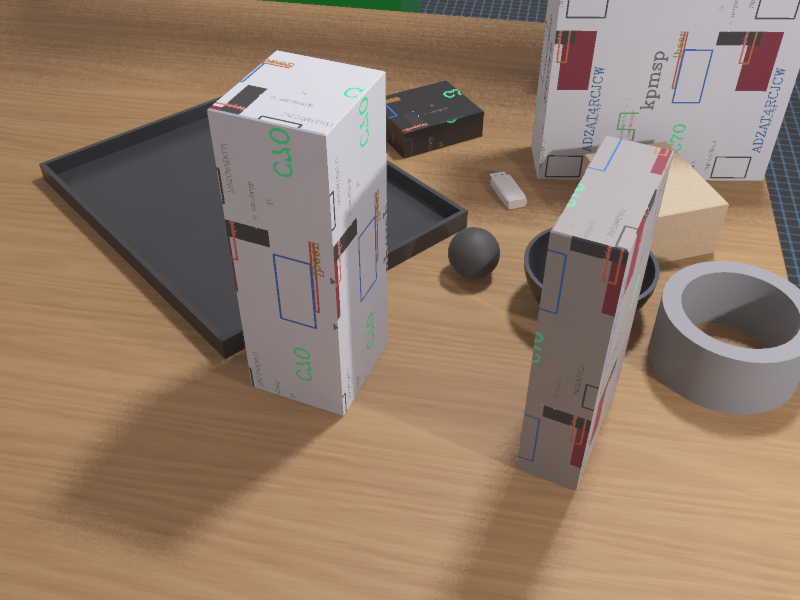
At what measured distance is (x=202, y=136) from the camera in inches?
32.45

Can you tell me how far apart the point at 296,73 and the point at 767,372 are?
33.9 centimetres

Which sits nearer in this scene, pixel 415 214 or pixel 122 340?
pixel 122 340

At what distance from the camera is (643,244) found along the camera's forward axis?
0.46 m

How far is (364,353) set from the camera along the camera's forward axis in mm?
573

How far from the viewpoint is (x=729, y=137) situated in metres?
0.74

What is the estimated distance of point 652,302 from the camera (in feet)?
2.13

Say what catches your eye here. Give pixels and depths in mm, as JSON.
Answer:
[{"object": "box", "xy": [430, 119], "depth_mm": 799}, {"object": "ball", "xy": [473, 253], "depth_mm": 643}]

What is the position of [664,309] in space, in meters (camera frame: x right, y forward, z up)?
(0.175, 0.573, -0.006)

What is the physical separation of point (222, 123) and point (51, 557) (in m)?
0.26

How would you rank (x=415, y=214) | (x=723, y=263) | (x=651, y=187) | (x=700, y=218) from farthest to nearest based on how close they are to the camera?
1. (x=415, y=214)
2. (x=700, y=218)
3. (x=723, y=263)
4. (x=651, y=187)

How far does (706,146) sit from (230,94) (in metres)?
0.46

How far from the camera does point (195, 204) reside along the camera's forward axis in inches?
29.14

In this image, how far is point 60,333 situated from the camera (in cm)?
62.5

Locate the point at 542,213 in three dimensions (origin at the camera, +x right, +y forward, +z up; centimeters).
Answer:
(12.1, 73.6, 7.3)

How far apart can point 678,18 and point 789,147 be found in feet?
6.32

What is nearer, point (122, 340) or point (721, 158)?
point (122, 340)

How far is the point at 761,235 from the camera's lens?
28.08 inches
